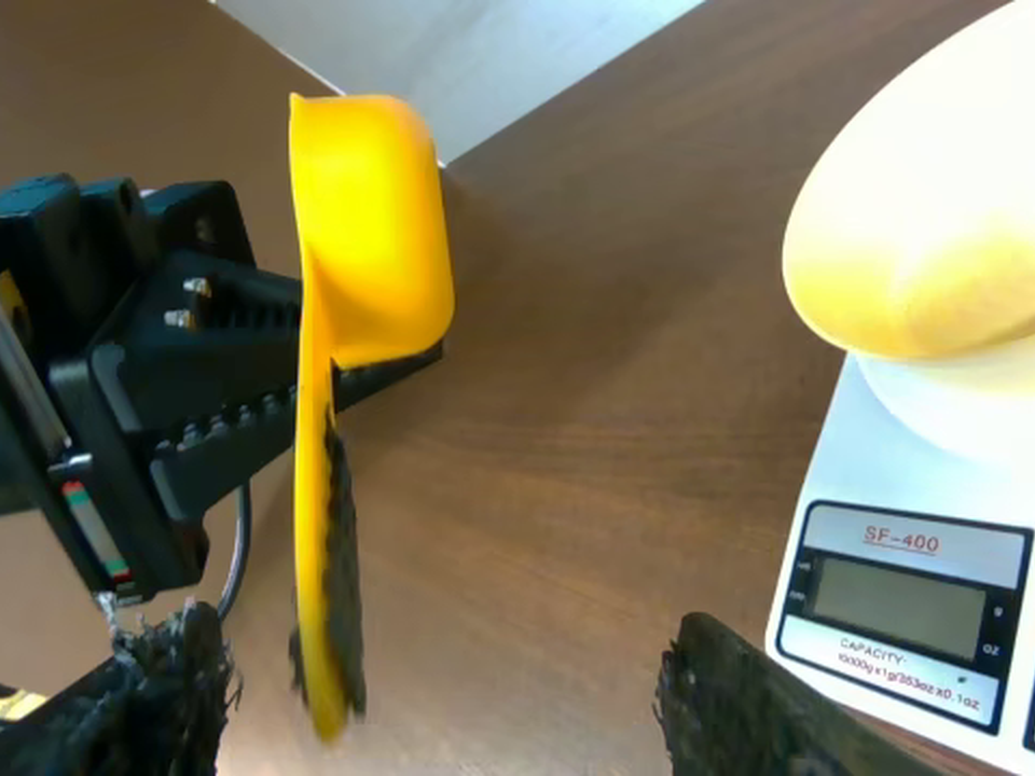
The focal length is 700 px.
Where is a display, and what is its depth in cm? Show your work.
Position in the image: (913, 606)
Edge pixels: (891, 634), (907, 574)
Apparent size = √((907 - 891)² + (634 - 574)²) = 62 px
Physical size ≈ 1.9 cm
Distance from the camera = focal length × physical size / apparent size = 700 × 1.9 / 62 = 21.5 cm
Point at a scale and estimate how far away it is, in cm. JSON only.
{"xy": [960, 613], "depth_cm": 19.8}
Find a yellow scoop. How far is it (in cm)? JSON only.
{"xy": [365, 175], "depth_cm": 13.9}
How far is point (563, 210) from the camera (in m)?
0.60
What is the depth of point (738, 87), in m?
0.47
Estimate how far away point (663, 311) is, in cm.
41.6
